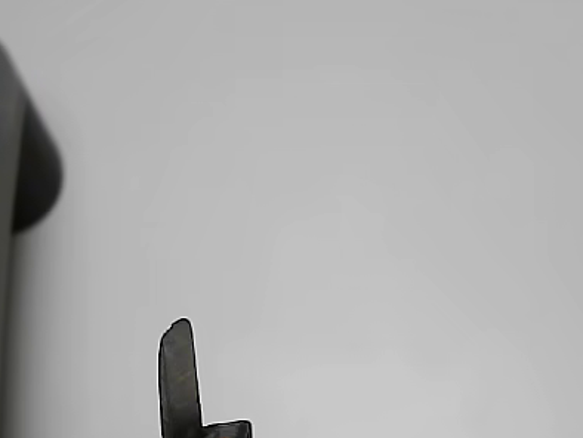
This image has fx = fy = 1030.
nearest to cam (the spot at pixel 568,312|the spot at pixel 113,122) - The spot at pixel 568,312
sensor-to-spot at pixel 37,345 distance - 0.308 metres
distance camera to the spot at pixel 92,363 - 0.304 metres
the spot at pixel 299,406 depth (from camera) - 0.291 metres
depth at the spot at pixel 130,108 - 0.344 metres
straight-line distance the spot at pixel 568,312 to the spot at pixel 92,363 - 0.144 metres
